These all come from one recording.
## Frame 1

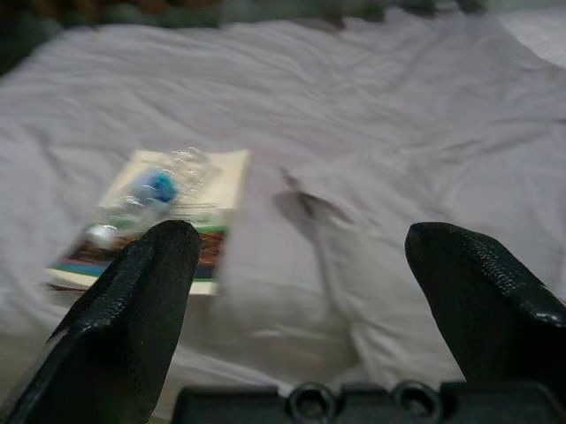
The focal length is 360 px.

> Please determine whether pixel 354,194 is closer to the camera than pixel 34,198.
Yes
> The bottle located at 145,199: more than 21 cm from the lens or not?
Yes
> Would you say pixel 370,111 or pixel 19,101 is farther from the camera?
Pixel 19,101
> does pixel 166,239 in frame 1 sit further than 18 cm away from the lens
No
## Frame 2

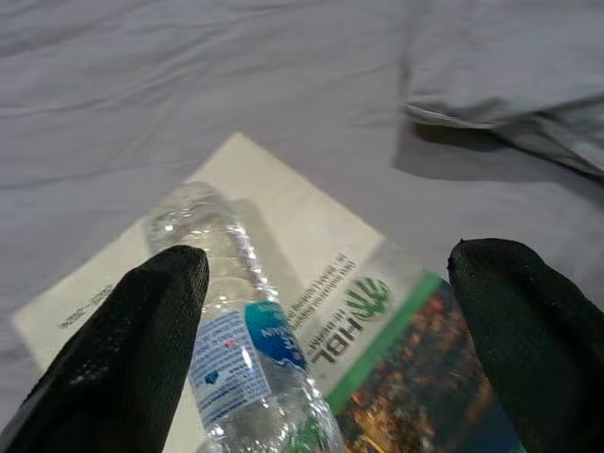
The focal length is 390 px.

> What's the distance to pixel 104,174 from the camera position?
31 cm
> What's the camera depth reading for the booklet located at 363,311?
23 cm
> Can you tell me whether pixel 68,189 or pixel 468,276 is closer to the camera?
Pixel 468,276
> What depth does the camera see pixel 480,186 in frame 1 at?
45 cm
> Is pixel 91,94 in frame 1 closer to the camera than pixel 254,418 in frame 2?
No
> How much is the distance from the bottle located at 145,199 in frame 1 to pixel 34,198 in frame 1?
21 cm
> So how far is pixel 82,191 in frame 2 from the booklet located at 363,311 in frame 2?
24 cm
